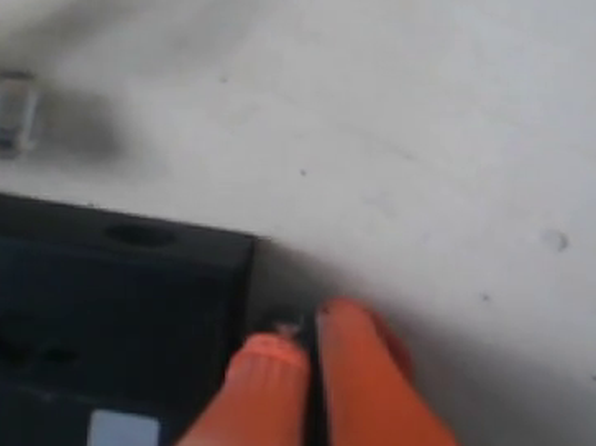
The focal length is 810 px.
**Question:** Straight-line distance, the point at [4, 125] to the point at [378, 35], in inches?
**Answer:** 2.2 inches.

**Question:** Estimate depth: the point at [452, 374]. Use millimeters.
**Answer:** 126 millimeters.

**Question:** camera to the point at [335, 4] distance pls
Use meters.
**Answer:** 0.118 meters.

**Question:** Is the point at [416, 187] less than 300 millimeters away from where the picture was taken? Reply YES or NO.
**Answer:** YES.

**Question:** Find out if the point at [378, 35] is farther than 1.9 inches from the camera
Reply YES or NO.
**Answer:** YES.

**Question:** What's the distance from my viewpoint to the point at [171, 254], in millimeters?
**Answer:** 105 millimeters.

